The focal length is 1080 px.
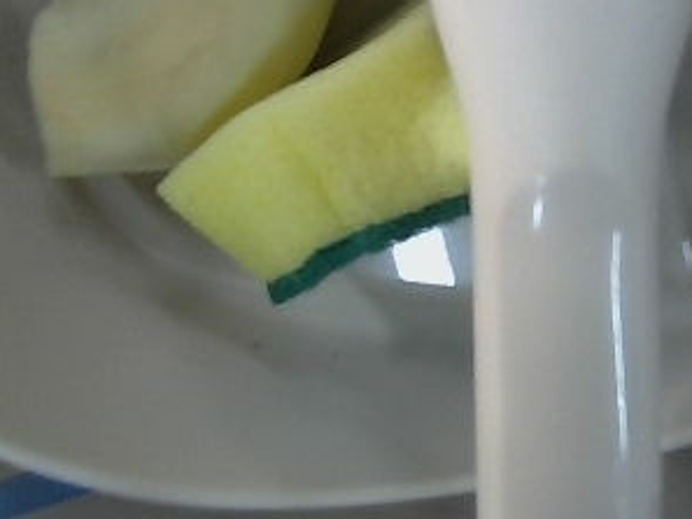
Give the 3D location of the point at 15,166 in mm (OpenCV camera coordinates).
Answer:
(-66, -19, 228)

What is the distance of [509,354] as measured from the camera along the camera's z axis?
133 millimetres

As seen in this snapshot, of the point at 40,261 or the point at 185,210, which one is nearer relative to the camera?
the point at 185,210

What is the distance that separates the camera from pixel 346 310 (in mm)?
227

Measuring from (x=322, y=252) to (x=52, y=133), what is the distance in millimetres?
56

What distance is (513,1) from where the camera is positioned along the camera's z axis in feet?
0.41

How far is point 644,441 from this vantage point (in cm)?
13.2

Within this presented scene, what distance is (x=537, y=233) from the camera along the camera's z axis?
13.0 centimetres

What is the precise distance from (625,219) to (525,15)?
0.03m

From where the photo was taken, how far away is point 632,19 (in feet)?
0.41

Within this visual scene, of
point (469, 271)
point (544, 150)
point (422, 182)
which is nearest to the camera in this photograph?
point (544, 150)

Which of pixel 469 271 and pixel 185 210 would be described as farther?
pixel 469 271

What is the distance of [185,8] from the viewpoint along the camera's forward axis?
0.19 m

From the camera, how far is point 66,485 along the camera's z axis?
0.879 ft

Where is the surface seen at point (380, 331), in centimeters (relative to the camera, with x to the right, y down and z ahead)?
(0.7, 1.5, 22.6)

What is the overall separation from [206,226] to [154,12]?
0.127 ft

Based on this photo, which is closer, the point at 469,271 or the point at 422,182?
the point at 422,182

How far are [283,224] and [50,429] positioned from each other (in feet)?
0.18

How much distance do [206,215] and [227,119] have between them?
1.7 cm

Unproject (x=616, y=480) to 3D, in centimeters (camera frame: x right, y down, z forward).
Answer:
(3.3, 2.7, 13.1)

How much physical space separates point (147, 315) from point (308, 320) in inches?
1.27

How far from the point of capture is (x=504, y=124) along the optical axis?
0.13 metres

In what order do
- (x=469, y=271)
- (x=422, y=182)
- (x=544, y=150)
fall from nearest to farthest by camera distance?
1. (x=544, y=150)
2. (x=422, y=182)
3. (x=469, y=271)
